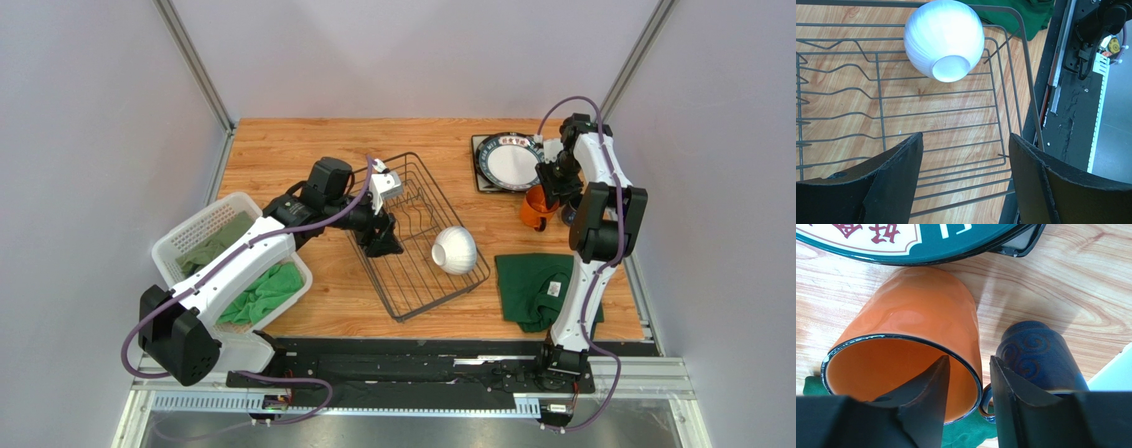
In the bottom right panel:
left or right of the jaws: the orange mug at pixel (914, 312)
left
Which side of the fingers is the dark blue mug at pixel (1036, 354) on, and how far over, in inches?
right 1.9
